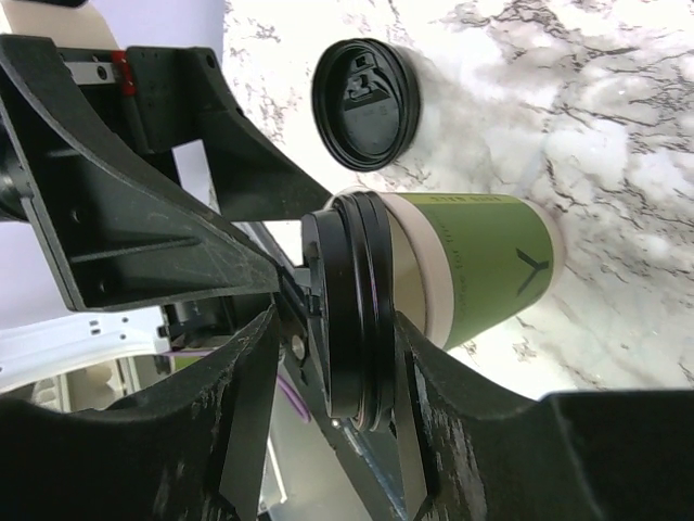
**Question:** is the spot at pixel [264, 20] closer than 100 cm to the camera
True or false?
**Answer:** True.

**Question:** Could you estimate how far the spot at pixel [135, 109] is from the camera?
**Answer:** 20.8 cm.

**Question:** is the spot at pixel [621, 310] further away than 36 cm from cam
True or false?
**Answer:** False.

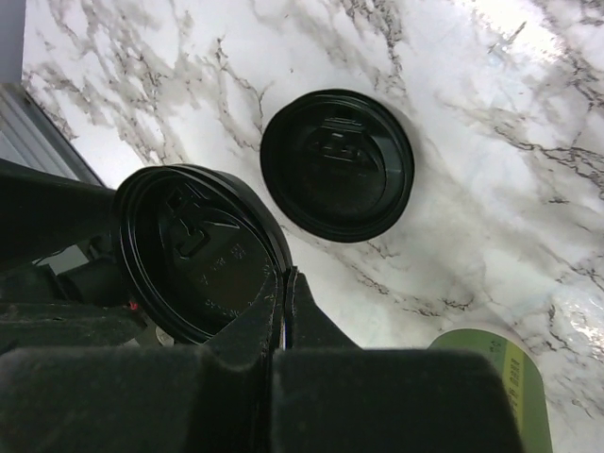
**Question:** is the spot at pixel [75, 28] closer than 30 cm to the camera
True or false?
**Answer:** False.

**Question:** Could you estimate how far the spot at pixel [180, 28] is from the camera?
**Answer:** 28.3 cm.

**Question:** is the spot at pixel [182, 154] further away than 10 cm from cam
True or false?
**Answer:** True.

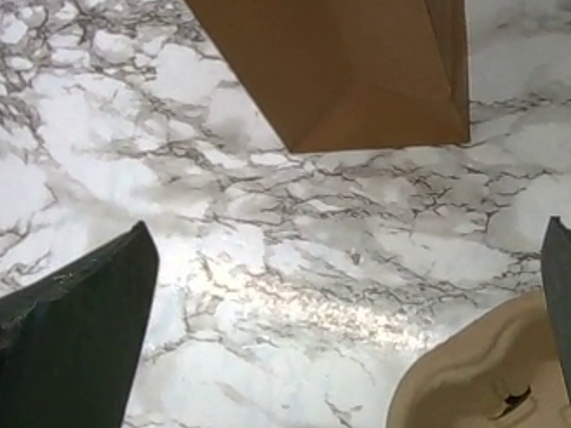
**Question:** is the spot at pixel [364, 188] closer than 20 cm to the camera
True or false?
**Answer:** False.

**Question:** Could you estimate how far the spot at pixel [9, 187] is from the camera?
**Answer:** 48.7 cm.

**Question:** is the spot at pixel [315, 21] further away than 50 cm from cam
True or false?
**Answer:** False.

